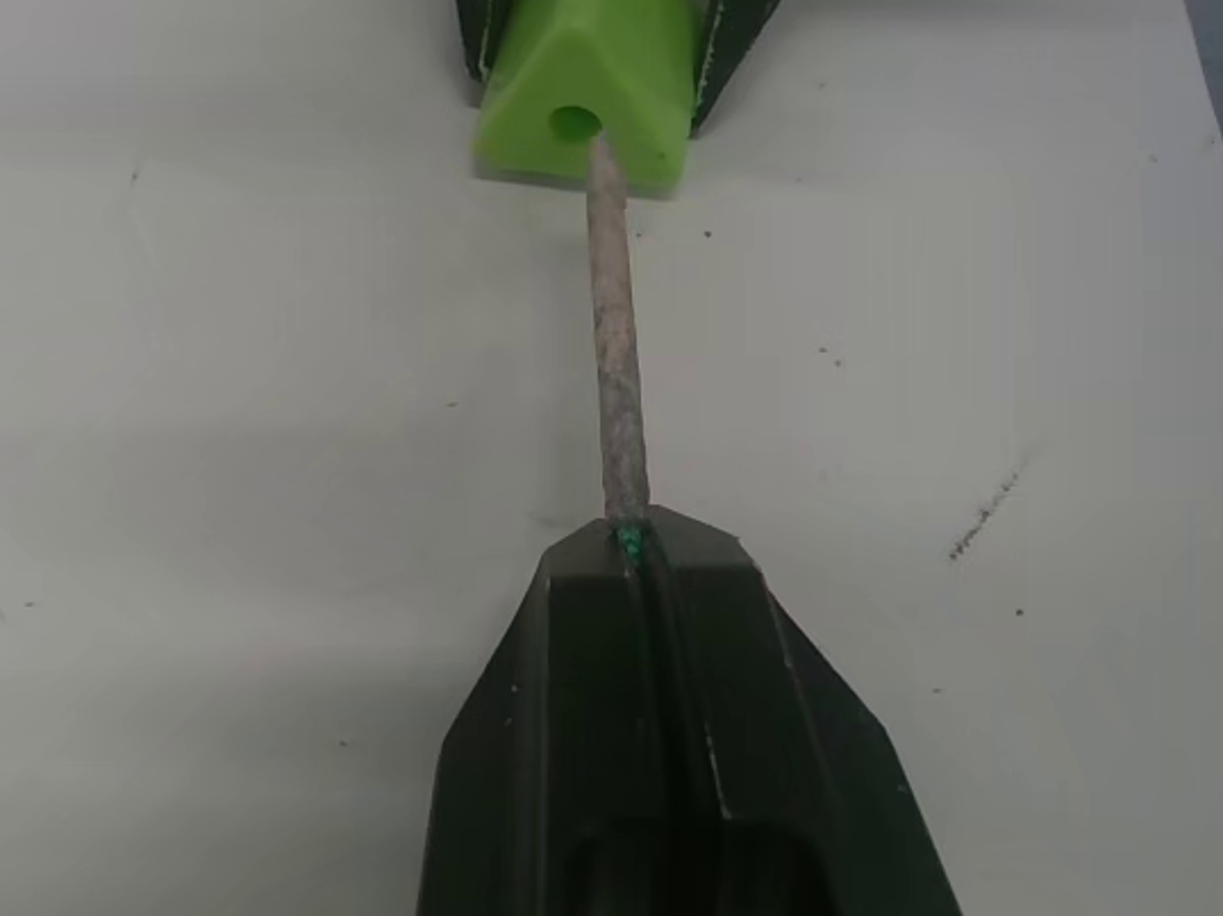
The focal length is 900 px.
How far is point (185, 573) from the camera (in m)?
0.12
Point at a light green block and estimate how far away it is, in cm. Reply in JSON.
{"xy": [598, 48], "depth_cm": 12.5}
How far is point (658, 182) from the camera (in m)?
0.14
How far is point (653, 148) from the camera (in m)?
0.14
